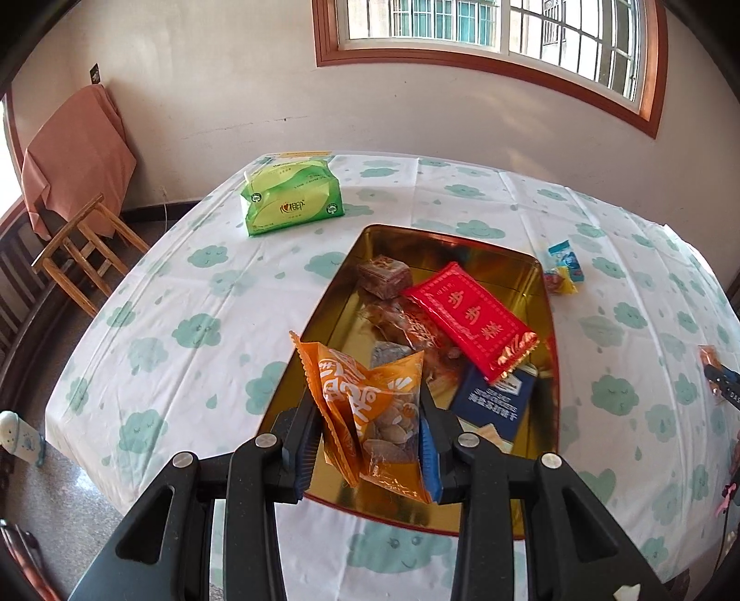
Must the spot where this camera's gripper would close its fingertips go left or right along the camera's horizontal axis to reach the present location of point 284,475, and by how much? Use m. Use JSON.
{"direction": "left", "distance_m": 0.022}

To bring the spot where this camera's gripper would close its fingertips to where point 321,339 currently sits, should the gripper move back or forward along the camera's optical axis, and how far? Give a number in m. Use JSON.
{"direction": "forward", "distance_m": 0.092}

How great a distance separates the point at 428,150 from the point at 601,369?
1139 mm

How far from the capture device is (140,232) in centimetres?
165.1

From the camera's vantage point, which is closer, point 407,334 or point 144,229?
point 407,334

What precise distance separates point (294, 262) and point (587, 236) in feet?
1.479

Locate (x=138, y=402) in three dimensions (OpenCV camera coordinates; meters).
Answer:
(-0.227, 0.087, 0.202)

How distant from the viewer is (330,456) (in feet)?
0.310

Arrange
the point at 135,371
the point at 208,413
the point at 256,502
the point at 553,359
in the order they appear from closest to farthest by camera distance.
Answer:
the point at 256,502
the point at 553,359
the point at 208,413
the point at 135,371

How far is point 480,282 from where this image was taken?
281mm

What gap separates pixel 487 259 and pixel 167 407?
0.334 meters

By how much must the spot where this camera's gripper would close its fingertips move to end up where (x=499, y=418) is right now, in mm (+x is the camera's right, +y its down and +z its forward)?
(92, 38, 45)

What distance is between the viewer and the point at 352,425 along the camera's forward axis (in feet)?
0.303

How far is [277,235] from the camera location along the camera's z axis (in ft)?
1.157

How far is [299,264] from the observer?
12.30 inches

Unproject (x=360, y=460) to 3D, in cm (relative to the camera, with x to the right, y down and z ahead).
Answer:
(-0.3, 5.1, 9.0)

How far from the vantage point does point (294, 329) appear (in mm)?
255

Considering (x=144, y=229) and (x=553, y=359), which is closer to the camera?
(x=553, y=359)

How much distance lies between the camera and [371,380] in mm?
104

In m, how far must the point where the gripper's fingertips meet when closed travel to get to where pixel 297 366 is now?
0.069

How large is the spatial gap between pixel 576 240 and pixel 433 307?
0.316 meters

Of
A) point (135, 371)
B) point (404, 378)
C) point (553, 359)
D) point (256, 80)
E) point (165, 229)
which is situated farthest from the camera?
point (165, 229)

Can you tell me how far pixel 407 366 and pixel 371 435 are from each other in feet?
0.104

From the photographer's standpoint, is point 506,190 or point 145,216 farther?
point 145,216

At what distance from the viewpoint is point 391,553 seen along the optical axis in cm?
13.6

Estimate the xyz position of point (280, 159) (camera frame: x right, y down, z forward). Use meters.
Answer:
(-0.203, -0.357, 0.565)

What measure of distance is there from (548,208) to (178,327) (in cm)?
57.4
